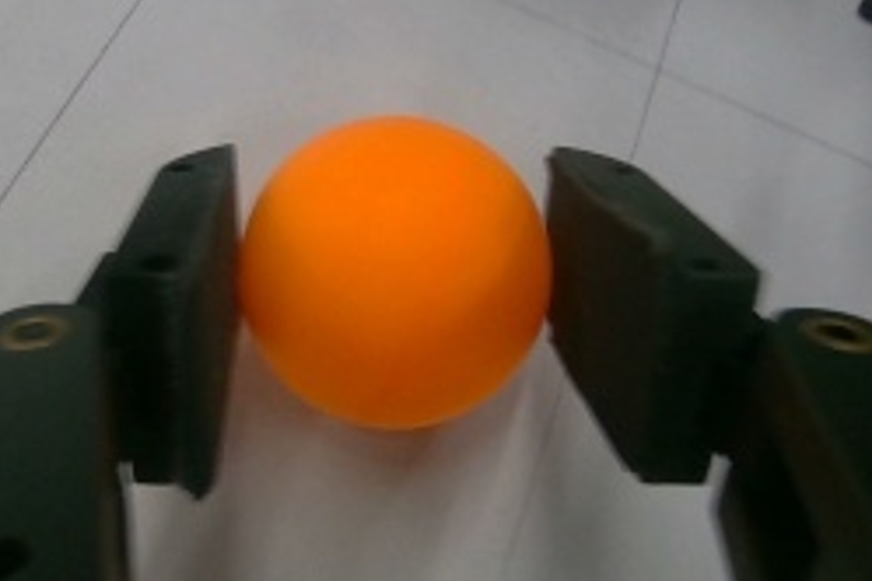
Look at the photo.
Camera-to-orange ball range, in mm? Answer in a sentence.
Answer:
It's 87 mm away.
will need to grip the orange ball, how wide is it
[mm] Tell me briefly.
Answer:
Looks like 39 mm.
